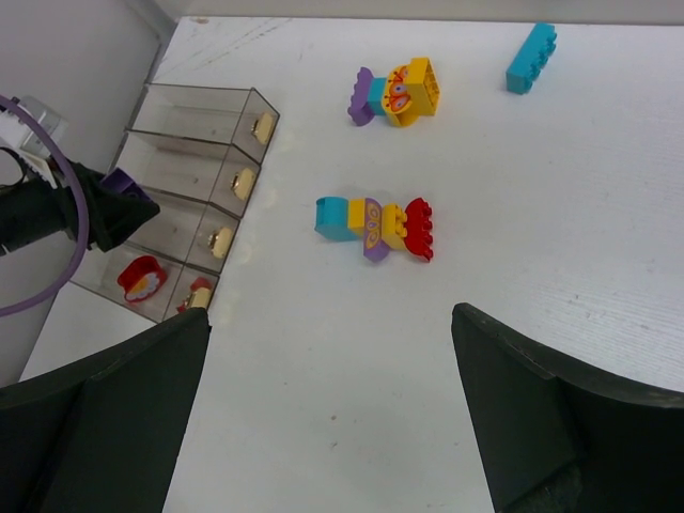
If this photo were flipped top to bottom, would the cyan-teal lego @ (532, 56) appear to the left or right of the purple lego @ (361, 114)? right
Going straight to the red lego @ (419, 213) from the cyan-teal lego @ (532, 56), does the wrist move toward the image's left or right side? left
